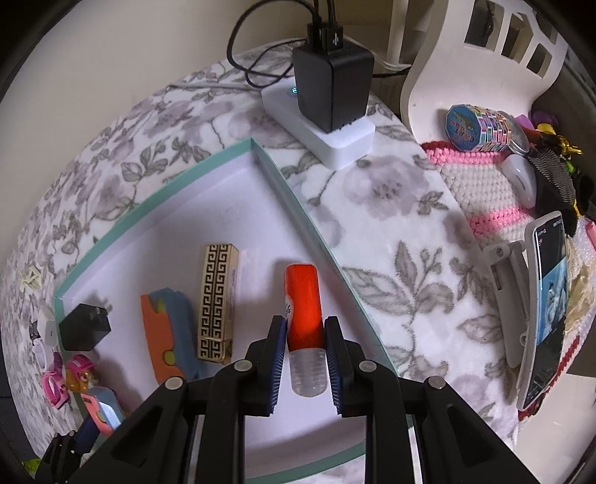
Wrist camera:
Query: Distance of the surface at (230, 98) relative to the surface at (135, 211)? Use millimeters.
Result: About 176 millimeters.
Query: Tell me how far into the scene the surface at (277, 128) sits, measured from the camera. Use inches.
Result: About 7.7 inches.
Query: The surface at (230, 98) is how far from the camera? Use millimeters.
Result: About 217 millimeters.
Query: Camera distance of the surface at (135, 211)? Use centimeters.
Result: About 15.5 centimeters.
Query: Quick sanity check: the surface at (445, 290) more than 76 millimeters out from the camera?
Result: Yes.
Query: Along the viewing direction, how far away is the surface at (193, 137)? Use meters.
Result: About 0.204 meters.
